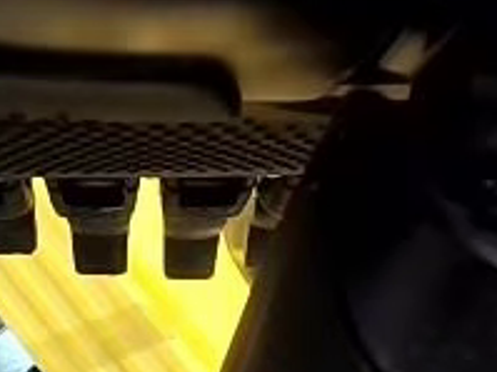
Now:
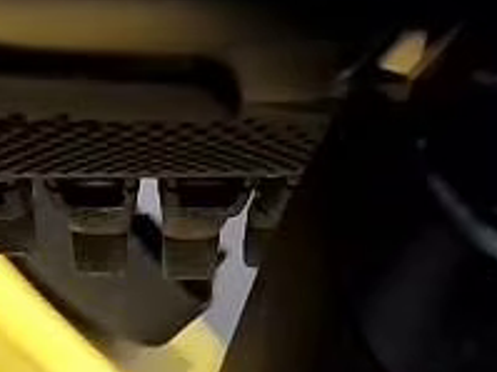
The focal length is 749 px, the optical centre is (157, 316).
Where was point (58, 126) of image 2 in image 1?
on the gripper
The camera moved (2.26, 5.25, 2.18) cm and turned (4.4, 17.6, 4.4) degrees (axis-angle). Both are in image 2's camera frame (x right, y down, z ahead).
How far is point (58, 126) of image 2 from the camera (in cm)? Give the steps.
In image 1: it moves with the camera, so can't triangulate
Depth ≈ 7.5 cm
